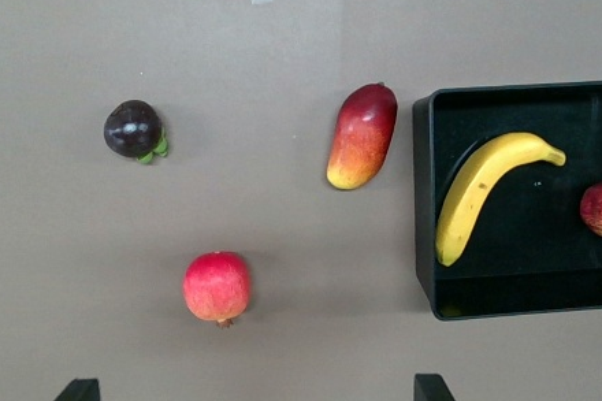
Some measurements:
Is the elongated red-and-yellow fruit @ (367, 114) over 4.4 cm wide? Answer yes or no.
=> Yes
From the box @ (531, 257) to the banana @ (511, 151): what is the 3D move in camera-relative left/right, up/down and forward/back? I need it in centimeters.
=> 5.1 cm to the left, 12.8 cm up and 6.2 cm back
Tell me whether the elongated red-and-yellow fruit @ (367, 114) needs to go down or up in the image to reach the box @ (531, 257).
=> Down
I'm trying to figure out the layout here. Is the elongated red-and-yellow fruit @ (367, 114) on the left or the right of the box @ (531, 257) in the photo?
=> Left
